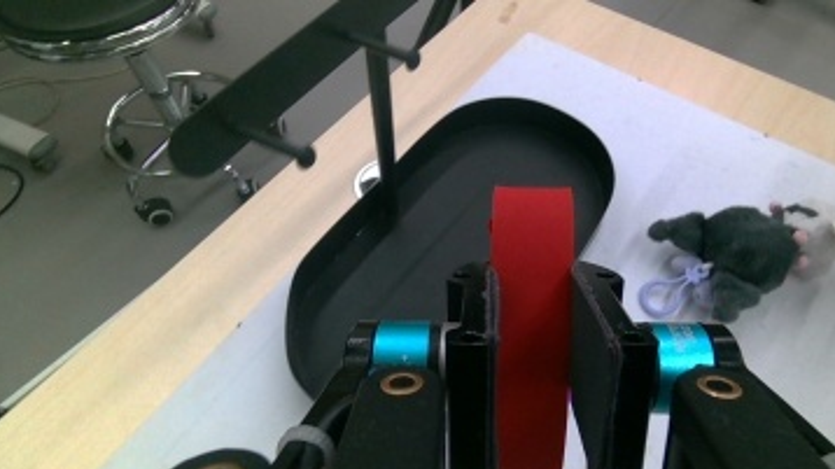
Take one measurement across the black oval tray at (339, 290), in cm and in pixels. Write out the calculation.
Actual size ≈ 27.0 cm
Edges: (288, 306), (597, 137)
Apparent size = sqrt((597 - 288)^2 + (306 - 137)^2) = 352 px
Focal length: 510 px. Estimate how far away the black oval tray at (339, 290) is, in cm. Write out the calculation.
Distance = focal length * actual size / apparent size = 510 * 27.0 / 352 = 39.1 cm
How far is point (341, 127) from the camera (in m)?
0.462
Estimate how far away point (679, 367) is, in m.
0.078
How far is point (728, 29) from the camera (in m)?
1.638
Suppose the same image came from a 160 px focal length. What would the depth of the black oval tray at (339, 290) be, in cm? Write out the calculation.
Distance = focal length * actual size / apparent size = 160 * 27.0 / 352 = 12.3 cm
